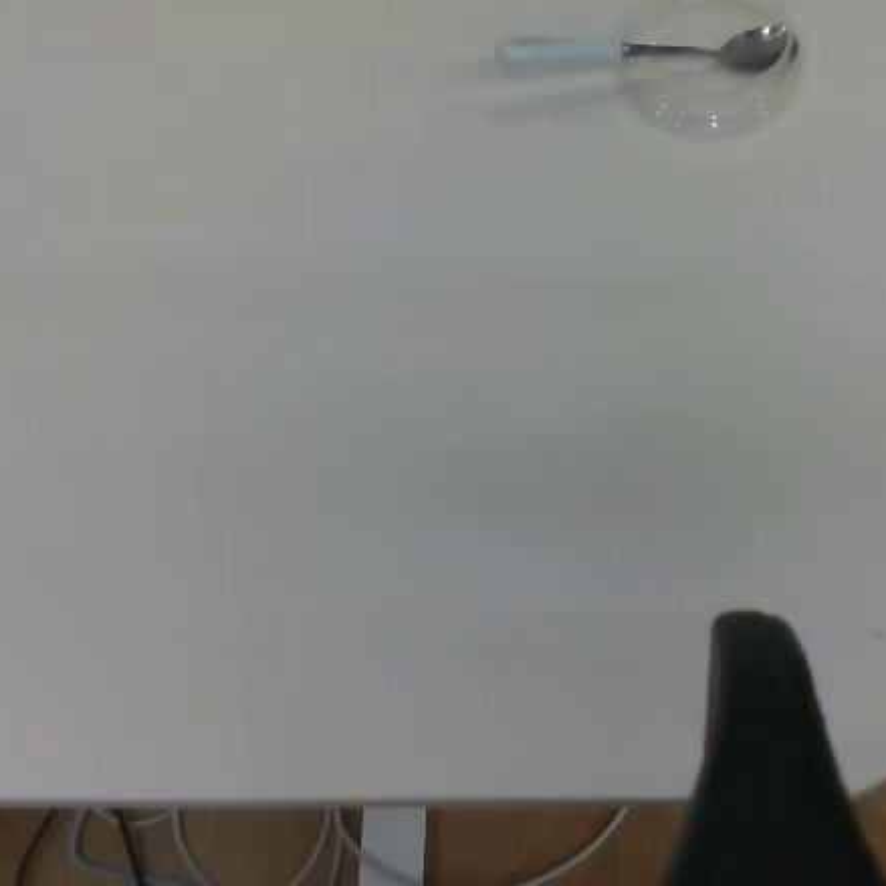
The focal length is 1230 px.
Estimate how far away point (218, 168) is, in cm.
56.8
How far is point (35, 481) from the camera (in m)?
0.502
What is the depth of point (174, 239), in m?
0.552
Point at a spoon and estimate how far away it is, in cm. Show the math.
Location: (755, 49)
Edges: (499, 61), (796, 47)
Size in pixels = √((796 − 499)² + (61 − 47)²) = 297 px
Physical size ≈ 14.0 cm
Depth = focal length × physical size ÷ size in pixels = 1230 × 14.0 ÷ 297 = 58.0 cm
